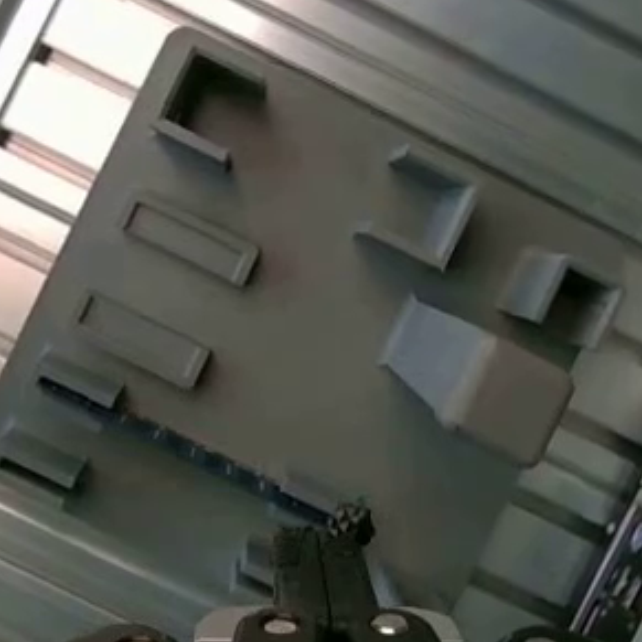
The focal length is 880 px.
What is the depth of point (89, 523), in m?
0.37
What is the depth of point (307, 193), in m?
0.37
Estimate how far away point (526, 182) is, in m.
0.38
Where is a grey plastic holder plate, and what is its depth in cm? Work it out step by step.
Location: (261, 226)
Endpoints: (210, 538), (410, 130)
Span in pixels = √((410 − 210)² + (538 − 130)²) = 454 px
Actual span ≈ 19.2 cm
Distance = focal length × actual span ÷ span in pixels = 880 × 19.2 ÷ 454 = 37.2 cm
